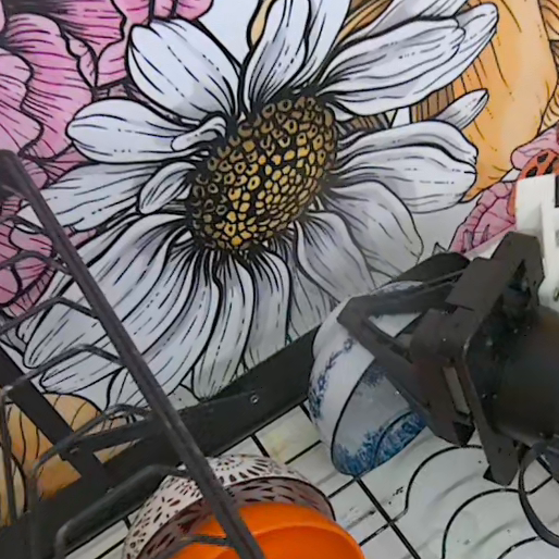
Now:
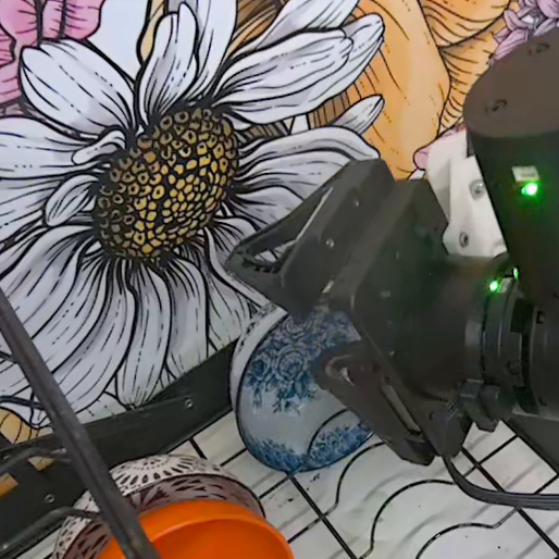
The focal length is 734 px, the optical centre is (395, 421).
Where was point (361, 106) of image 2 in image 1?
[465, 100]
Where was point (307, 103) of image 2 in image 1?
[411, 96]
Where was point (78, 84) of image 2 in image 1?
[185, 66]
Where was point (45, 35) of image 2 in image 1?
[156, 13]
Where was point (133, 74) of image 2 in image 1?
[240, 58]
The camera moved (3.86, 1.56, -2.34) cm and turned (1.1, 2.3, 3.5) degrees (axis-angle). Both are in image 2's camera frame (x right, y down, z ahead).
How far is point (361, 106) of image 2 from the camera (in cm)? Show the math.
Same point in image 1: (465, 100)
Lens distortion: small, but non-square pixels can throw off triangulation
Depth by eye ~ 51.0 cm
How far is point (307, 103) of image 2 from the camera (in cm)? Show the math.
Same point in image 1: (411, 96)
Lens distortion: small, but non-square pixels can throw off triangulation
Depth by eye ~ 48.2 cm
